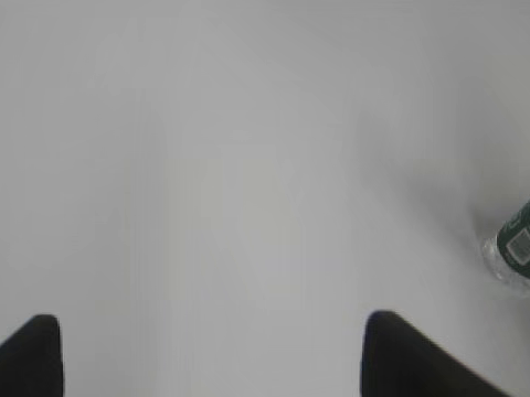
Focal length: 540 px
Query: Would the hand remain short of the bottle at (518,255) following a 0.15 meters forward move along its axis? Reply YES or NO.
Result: YES
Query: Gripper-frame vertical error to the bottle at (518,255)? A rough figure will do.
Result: Move 0.14 meters down.
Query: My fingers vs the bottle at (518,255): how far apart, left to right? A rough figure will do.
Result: Looks like 0.26 meters right.
